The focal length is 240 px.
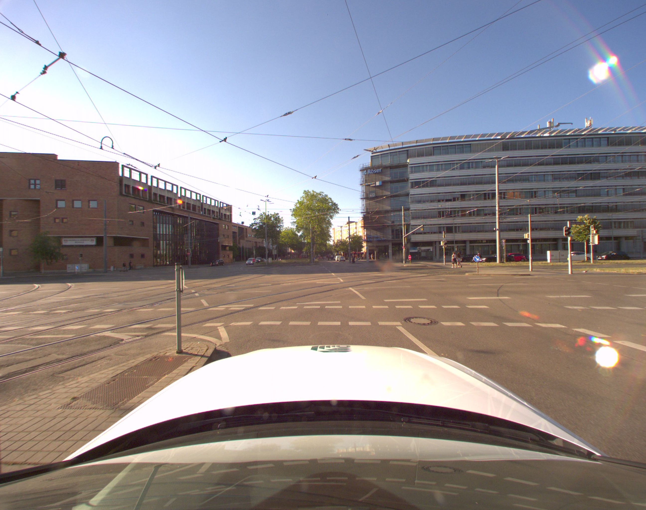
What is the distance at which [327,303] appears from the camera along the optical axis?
8.00 meters

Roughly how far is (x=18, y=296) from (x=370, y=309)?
16.7m

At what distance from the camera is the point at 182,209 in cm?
6157

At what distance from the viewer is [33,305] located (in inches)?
357

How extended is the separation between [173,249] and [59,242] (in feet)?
61.2

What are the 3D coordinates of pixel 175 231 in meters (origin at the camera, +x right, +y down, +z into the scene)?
(-36.13, -5.25, 57.51)

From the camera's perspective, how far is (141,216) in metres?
50.2

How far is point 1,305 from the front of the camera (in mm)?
9308

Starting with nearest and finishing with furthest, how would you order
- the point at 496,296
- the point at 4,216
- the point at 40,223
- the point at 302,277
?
the point at 496,296
the point at 302,277
the point at 40,223
the point at 4,216

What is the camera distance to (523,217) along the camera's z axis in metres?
48.4

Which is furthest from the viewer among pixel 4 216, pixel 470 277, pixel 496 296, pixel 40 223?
pixel 4 216

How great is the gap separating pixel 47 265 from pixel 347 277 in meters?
57.8

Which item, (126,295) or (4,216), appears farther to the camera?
(4,216)

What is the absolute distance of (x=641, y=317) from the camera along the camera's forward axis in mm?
5841

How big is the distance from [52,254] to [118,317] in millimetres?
50396

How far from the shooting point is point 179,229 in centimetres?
5758

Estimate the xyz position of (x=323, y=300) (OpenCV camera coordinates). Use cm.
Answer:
(-14, 166, 872)

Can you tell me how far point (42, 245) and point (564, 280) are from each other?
62.9m

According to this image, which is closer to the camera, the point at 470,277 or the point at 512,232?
the point at 470,277

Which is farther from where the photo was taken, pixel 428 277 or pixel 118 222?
pixel 118 222

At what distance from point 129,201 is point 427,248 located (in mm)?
61879

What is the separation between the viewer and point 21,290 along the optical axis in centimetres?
1418

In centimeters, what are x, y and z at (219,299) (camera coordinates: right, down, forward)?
(-423, 177, 948)
